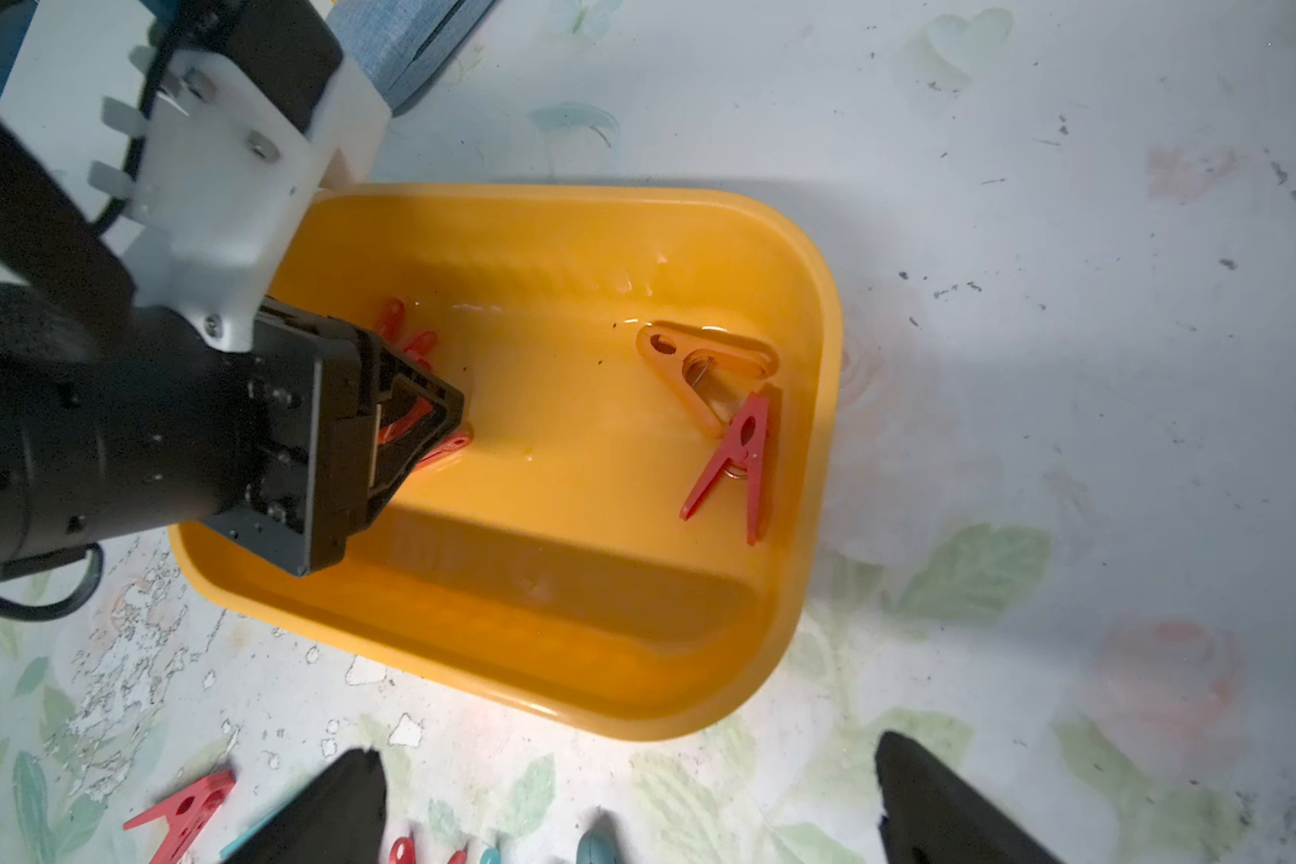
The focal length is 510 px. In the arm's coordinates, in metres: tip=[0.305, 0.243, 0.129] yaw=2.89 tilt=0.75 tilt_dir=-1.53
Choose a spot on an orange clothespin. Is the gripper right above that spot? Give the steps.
Orange clothespin: at (678, 355)
Spot straight below the gripper: (667, 711)
Error right in the picture ≈ 0.000 m
Error up in the picture ≈ 0.126 m
Picture right, in the arm's axes = (cos(yaw), sin(yaw)) = (cos(2.89), sin(2.89)) = (-0.969, 0.249)
Picture up, in the arm's axes = (-sin(yaw), cos(yaw)) = (-0.249, -0.969)
Move = error right * picture right + error up * picture up = 0.000 * (-0.969, 0.249) + 0.126 * (-0.249, -0.969) = (-0.031, -0.122) m
Target = tip + move = (0.305, 0.243) + (-0.031, -0.122) = (0.274, 0.121) m
Length of the move = sqrt((-0.031)^2 + (-0.122)^2) = 0.126 m
Lined up (within 0.02 m)? 0.126 >= 0.02, so no
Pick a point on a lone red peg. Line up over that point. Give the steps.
Lone red peg: at (736, 457)
Spot straight below the gripper: (667, 711)
Error right in the picture ≈ 0.021 m
Error up in the picture ≈ 0.082 m
Picture right, in the arm's axes = (cos(yaw), sin(yaw)) = (cos(2.89), sin(2.89)) = (-0.969, 0.249)
Picture up, in the arm's axes = (-sin(yaw), cos(yaw)) = (-0.249, -0.969)
Move = error right * picture right + error up * picture up = 0.021 * (-0.969, 0.249) + 0.082 * (-0.249, -0.969) = (-0.041, -0.074) m
Target = tip + move = (0.305, 0.243) + (-0.041, -0.074) = (0.264, 0.169) m
Length of the move = sqrt((-0.041)^2 + (-0.074)^2) = 0.085 m
Lined up to begin with (within 0.02 m)? 0.085 >= 0.02, so no
